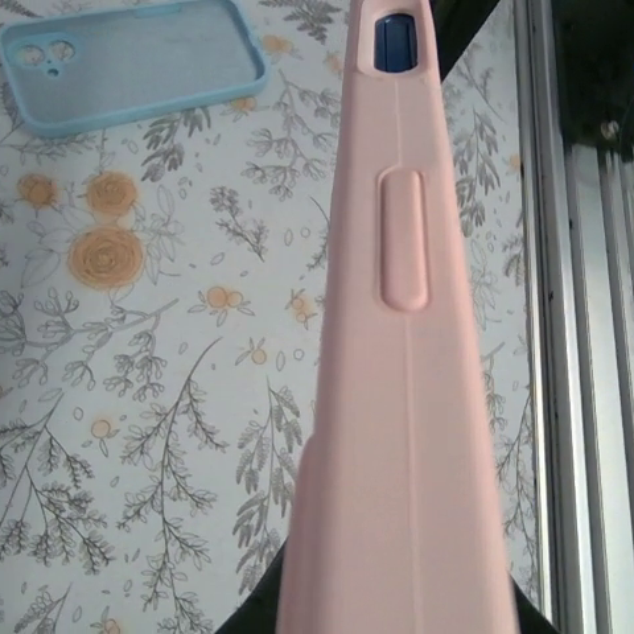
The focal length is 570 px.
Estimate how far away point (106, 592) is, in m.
0.27
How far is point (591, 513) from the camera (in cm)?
34.9
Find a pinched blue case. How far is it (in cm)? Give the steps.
Location: (111, 66)
Edge pixels: (10, 84), (258, 45)
Size in the image = sqrt((258 - 10)**2 + (84 - 45)**2) = 251 px
True size ~ 15.4 cm
Distance from the camera = focal length * true size / size in the image = 570 * 15.4 / 251 = 35.0 cm
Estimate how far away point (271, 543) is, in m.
0.30
